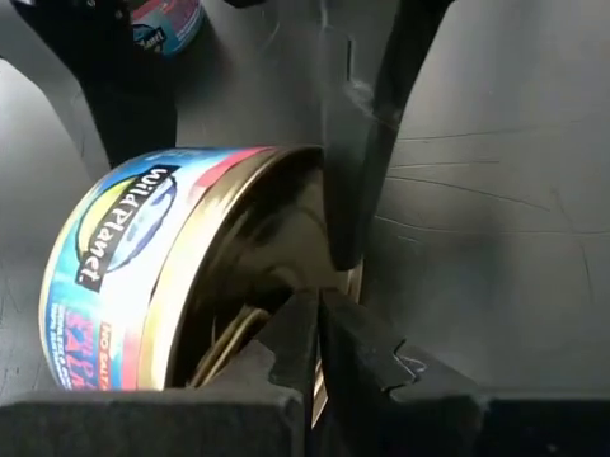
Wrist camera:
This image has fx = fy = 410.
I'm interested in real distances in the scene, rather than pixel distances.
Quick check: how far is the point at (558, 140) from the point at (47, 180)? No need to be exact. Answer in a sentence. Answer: The point at (47, 180) lies at a distance from the point at (558, 140) of about 24 cm.
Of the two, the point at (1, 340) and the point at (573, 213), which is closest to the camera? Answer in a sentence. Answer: Of the point at (1, 340) and the point at (573, 213), the shallower in depth is the point at (573, 213).
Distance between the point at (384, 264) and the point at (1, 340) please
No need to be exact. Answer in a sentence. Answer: The vector from the point at (384, 264) to the point at (1, 340) has a length of 17 cm.
